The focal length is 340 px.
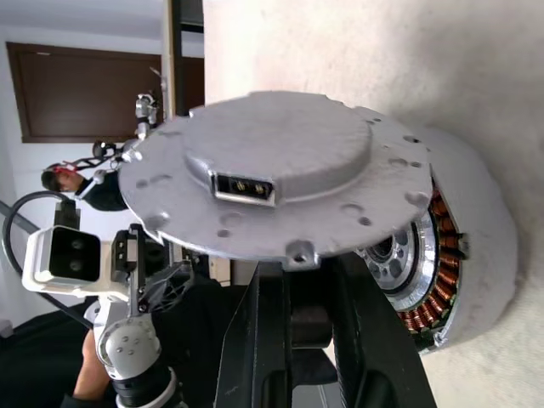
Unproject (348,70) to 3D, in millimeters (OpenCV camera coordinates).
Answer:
(44, -72, 181)

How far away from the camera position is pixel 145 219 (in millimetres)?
68

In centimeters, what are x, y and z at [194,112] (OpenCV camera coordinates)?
(-2.0, -2.5, 9.4)

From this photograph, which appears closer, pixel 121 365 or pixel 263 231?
pixel 263 231

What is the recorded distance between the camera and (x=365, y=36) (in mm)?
165

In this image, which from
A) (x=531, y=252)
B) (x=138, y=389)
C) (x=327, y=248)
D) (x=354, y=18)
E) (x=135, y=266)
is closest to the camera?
(x=327, y=248)

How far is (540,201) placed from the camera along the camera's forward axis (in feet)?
0.311

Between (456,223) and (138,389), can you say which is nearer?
(456,223)

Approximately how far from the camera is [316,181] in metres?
0.071

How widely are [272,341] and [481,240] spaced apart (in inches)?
3.10

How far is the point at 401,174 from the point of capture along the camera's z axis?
0.080 m

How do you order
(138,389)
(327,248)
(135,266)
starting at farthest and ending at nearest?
(138,389), (135,266), (327,248)

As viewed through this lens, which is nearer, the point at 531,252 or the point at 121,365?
the point at 531,252

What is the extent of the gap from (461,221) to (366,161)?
4.4cm

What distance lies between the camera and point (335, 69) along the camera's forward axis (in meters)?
0.192

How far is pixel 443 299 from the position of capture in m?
0.111

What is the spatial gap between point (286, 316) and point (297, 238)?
0.016 metres

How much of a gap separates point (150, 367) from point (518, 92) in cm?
33.5

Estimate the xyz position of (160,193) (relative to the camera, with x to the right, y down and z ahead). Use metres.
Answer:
(-0.024, -0.002, 0.074)

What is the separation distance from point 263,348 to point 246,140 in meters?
0.045

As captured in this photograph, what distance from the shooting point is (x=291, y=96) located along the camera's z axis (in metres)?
0.099

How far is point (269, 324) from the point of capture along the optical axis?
0.210ft
